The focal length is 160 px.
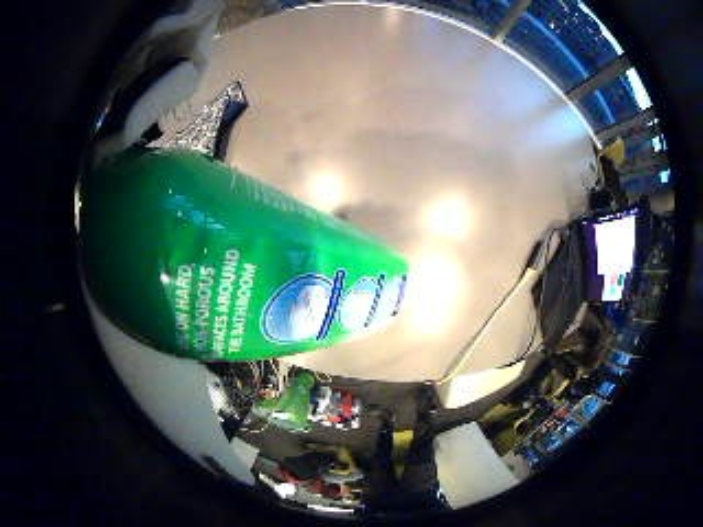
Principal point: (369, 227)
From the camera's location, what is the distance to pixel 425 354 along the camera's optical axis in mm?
219

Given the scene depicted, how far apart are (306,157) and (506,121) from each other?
0.39m

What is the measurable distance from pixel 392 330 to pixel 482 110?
422mm

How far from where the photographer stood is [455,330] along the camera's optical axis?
0.23 metres

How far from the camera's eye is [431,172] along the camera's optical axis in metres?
0.23

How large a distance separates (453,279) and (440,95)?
316mm

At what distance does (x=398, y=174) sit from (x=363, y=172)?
4.9cm

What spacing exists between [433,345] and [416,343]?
0.03 meters

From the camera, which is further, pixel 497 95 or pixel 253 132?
pixel 497 95

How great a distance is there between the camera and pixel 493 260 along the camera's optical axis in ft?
0.77

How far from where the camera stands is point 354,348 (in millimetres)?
211

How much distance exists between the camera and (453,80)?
25.2 centimetres

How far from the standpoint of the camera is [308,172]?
8.63 inches

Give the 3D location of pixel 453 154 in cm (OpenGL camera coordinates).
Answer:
(12.0, 10.2, -24.0)

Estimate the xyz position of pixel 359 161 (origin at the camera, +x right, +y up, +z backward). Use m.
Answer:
(-0.026, 0.081, -0.226)

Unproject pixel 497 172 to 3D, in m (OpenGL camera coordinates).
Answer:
(0.211, 0.082, -0.246)

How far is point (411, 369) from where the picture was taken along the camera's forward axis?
215mm

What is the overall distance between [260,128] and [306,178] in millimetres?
135

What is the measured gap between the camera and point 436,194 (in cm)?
23.3

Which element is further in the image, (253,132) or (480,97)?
(480,97)
